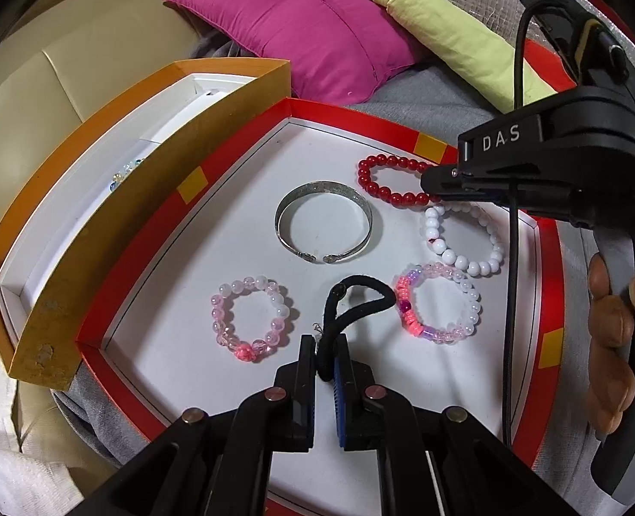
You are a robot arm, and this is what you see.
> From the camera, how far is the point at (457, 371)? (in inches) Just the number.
4.8
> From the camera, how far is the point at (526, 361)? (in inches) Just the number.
4.8
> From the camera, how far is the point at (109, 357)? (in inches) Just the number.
5.0
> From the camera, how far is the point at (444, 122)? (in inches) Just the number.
10.6
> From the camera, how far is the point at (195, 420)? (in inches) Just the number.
2.4
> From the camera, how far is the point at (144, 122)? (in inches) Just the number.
9.0
